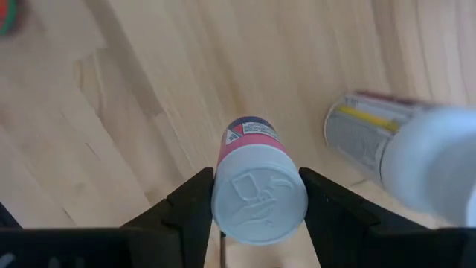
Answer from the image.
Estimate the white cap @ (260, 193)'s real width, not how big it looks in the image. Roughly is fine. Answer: 35 mm
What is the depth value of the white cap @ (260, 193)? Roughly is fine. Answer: 91 mm
